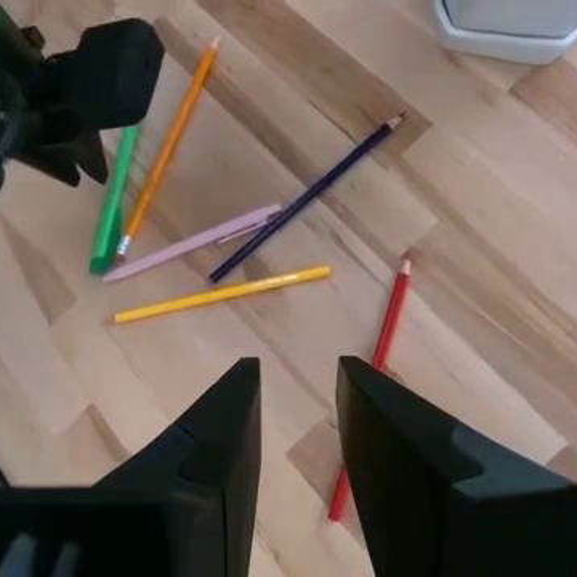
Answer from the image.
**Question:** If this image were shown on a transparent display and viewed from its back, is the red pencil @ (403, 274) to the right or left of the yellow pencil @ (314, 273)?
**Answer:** left

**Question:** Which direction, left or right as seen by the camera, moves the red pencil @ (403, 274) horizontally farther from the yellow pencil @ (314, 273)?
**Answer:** right

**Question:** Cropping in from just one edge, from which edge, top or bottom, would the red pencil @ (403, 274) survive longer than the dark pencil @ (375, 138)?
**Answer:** top

